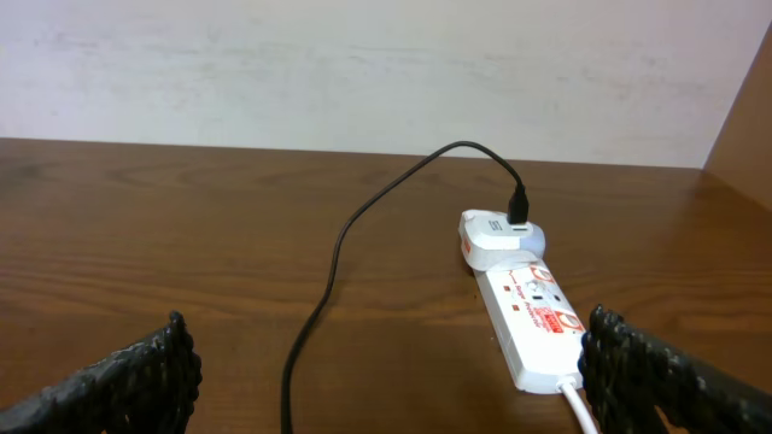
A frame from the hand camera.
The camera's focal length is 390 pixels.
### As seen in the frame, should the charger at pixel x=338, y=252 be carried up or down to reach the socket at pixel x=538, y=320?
down

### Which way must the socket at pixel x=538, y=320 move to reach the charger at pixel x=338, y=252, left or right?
left

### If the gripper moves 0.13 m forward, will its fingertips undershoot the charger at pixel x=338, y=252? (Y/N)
Y.

